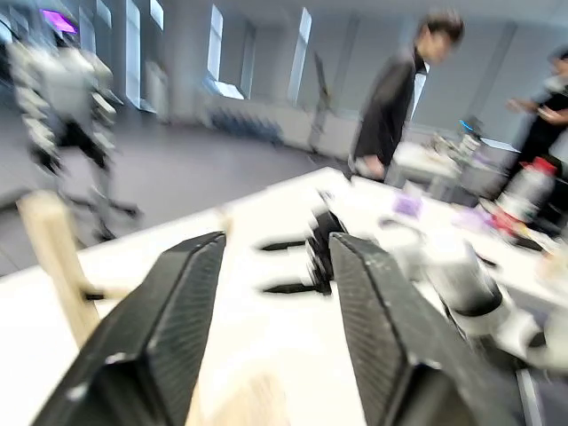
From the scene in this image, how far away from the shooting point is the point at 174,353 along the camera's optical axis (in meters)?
0.060

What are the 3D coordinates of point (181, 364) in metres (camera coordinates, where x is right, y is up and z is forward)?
(-0.024, -0.032, 0.063)

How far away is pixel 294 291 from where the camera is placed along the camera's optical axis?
31.1cm

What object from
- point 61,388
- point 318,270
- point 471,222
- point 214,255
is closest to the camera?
point 61,388

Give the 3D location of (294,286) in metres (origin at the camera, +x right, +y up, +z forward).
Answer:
(0.011, -0.068, 0.309)

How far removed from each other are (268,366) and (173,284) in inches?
16.29

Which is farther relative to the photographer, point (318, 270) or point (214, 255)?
point (318, 270)

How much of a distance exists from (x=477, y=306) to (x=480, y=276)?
37 millimetres

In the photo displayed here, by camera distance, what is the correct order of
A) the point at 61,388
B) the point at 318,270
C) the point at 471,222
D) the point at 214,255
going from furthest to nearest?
the point at 471,222, the point at 318,270, the point at 214,255, the point at 61,388

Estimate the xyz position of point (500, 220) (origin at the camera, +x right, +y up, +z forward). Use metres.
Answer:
(0.801, 0.025, 1.002)

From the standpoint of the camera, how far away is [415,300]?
6.2 centimetres

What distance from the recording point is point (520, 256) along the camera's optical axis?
89.3 centimetres

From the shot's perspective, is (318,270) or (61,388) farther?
(318,270)

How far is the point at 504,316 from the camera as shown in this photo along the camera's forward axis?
12.85 inches

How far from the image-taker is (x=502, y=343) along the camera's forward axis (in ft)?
1.076

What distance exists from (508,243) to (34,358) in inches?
52.42

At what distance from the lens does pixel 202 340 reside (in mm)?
77

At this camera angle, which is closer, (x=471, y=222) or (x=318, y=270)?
(x=318, y=270)

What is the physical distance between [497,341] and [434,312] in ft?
1.222

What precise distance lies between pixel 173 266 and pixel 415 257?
377 millimetres

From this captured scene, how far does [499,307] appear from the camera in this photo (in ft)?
1.057

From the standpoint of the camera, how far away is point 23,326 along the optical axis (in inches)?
16.10
